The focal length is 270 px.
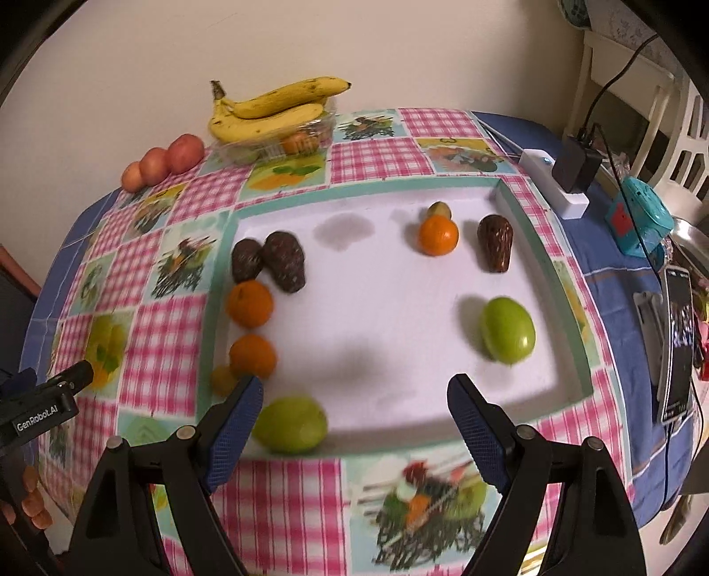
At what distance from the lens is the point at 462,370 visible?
0.608ft

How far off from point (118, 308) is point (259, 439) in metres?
0.28

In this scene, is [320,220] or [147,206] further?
[147,206]

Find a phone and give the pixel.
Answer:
(676,350)

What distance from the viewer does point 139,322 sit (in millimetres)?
247

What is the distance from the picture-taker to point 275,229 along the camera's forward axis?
27.2 cm

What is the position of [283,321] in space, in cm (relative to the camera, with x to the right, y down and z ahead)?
(-5.7, 1.4, 22.0)

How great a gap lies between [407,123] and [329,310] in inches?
14.16

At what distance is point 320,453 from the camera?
0.16m

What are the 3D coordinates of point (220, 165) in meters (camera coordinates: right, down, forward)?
(-0.229, -0.241, 0.385)

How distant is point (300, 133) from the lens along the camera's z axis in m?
0.32

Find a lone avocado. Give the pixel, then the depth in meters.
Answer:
(495, 249), 0.205 meters

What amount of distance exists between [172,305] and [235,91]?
0.41m

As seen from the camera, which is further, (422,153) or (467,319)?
(422,153)

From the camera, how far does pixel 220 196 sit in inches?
12.51

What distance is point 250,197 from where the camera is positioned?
0.30 metres

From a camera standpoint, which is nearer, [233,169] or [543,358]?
[543,358]

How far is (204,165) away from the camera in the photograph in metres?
0.40

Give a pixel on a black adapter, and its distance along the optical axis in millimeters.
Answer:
[565,177], 224 millimeters

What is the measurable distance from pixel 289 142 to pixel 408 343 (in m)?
0.32
